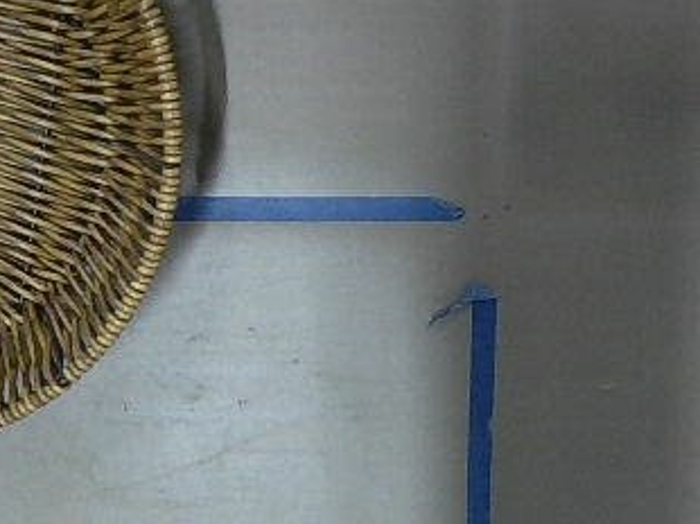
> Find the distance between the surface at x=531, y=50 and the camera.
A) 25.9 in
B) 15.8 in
B) 15.8 in
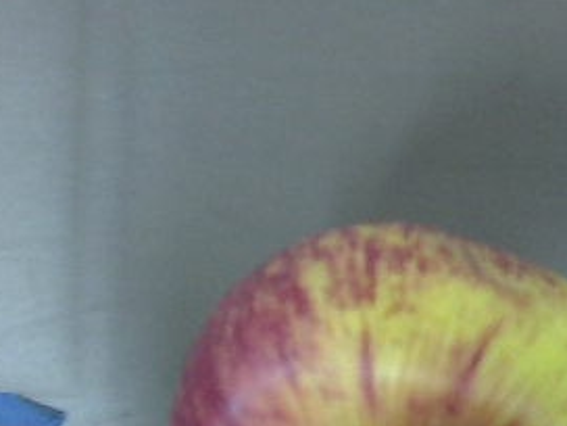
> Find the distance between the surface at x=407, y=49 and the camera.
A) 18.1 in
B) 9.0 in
B) 9.0 in
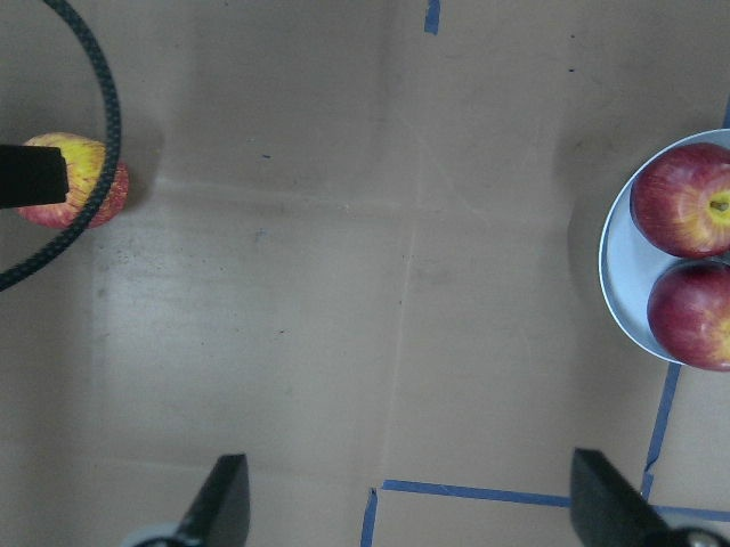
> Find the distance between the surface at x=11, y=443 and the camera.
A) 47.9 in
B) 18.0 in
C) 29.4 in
B) 18.0 in
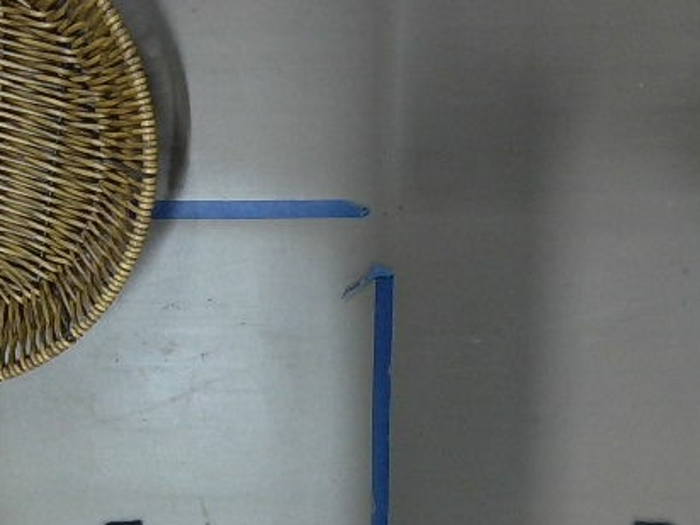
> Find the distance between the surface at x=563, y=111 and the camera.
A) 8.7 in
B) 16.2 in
B) 16.2 in
